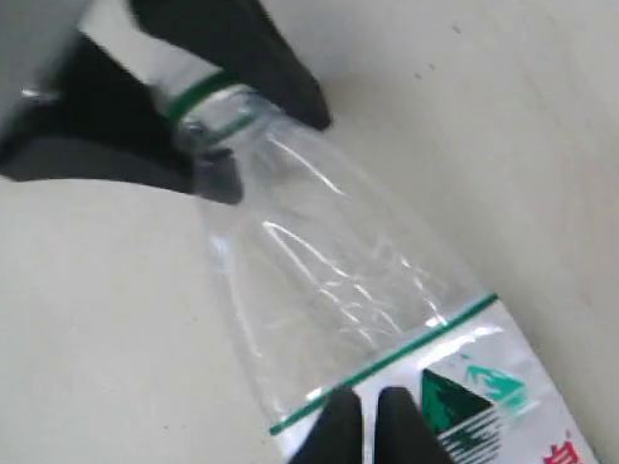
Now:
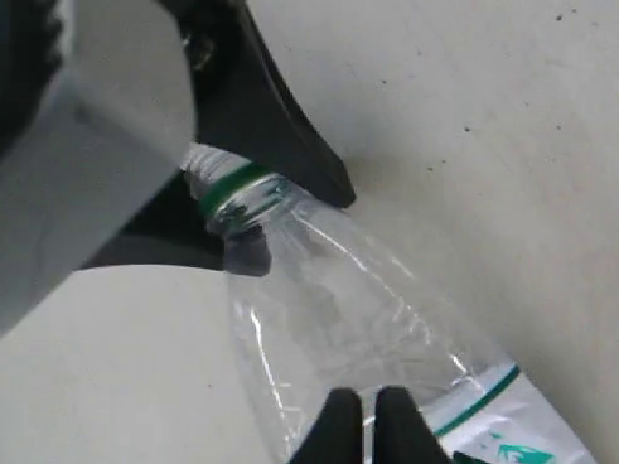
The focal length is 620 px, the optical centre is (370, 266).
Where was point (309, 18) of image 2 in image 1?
out of view
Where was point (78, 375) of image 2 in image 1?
[57, 311]
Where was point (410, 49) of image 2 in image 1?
out of view
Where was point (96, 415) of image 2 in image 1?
[76, 352]
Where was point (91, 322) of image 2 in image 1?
[69, 256]
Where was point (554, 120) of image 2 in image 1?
[552, 24]
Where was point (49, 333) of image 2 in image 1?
[26, 269]
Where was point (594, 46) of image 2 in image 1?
out of view
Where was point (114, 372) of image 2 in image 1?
[94, 307]
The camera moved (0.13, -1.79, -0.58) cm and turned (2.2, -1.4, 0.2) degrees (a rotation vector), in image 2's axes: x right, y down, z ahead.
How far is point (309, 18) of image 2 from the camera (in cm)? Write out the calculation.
In image 1: out of view, so can't triangulate
Estimated depth ≈ 20.4 cm
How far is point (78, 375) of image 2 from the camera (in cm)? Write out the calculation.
In image 1: (57, 311)
Lens distortion: small
Corrected for the turn = (57, 311) rotated by (-2.2, 1.4, -0.2) degrees = (75, 335)
Disparity in y = 335 − 375 = -40 px
Pixels from centre = 335 − 266 = 69 px
Depth = (focal length × move down − pixels from centre × move ahead) / disparity = (620 × (-1.79) − 69 × (-0.58)) / (-40) = (-1109.8 − (-40.02)) / (-40) = -1069.78 / (-40) = 26.7 cm
